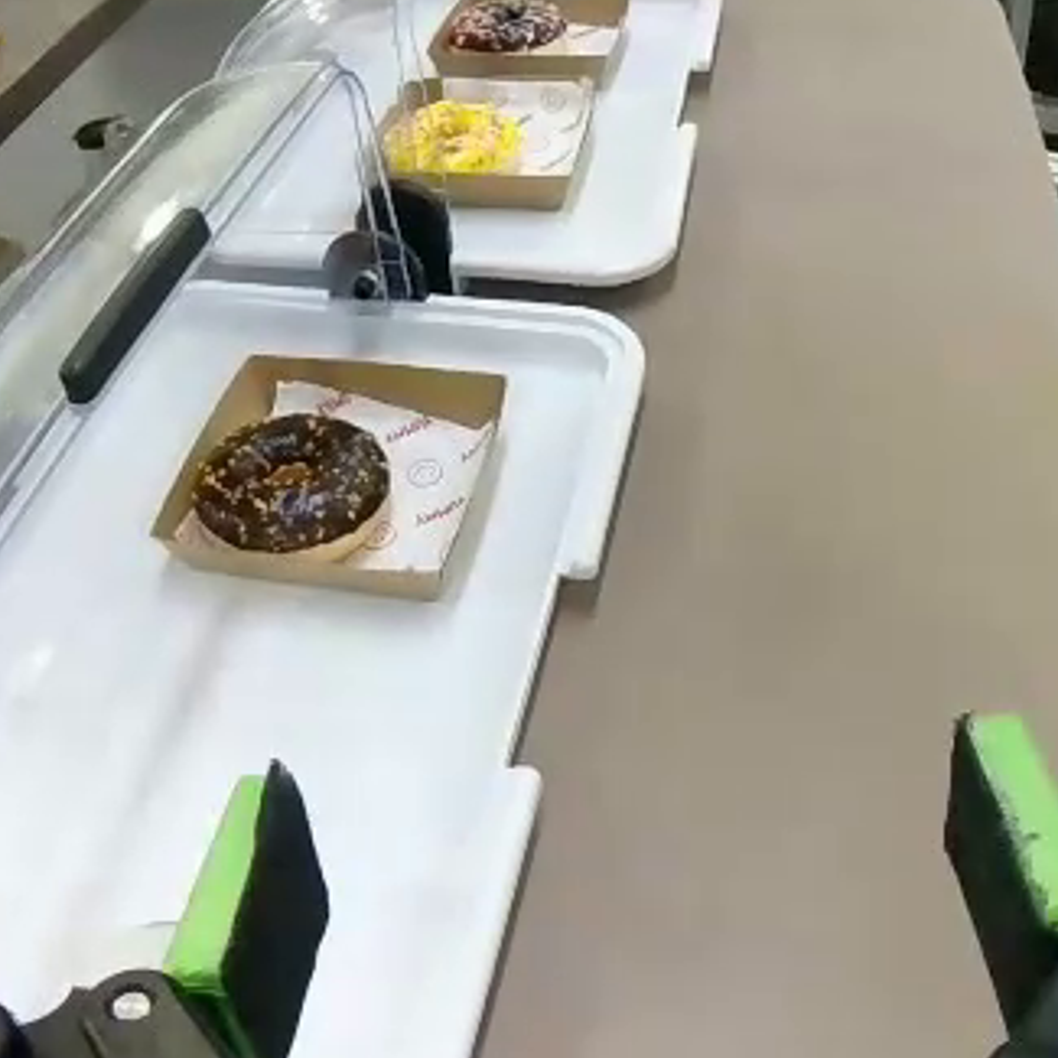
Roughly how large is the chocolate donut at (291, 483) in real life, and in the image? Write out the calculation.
Real size ≈ 9.2 cm
Opposite edges: (190, 483), (389, 483)
Apparent size = 389 - 190 = 199 px
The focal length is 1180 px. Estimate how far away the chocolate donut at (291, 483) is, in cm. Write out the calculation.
Depth = focal length * real size / apparent size = 1180 * 9.2 / 199 = 54.6 cm
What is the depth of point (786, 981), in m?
0.387
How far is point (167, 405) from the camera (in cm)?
61.8
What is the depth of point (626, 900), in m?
0.416
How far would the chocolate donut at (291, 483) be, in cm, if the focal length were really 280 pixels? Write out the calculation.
Depth = focal length * real size / apparent size = 280 * 9.2 / 199 = 12.9 cm
